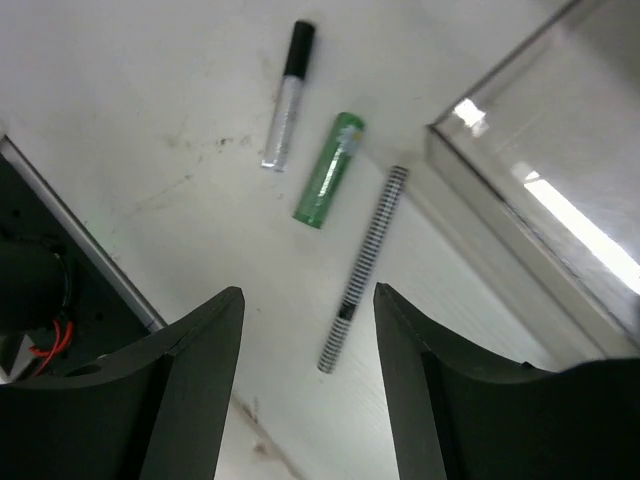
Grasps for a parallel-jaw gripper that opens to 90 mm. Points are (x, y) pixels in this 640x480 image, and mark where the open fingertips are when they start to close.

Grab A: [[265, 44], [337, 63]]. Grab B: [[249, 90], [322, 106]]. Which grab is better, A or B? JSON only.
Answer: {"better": "A", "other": "slips"}

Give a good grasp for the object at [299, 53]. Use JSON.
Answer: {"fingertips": [[273, 53], [325, 64]]}

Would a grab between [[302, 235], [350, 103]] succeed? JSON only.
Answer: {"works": true}

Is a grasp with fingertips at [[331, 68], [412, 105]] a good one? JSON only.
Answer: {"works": false, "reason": "misses"}

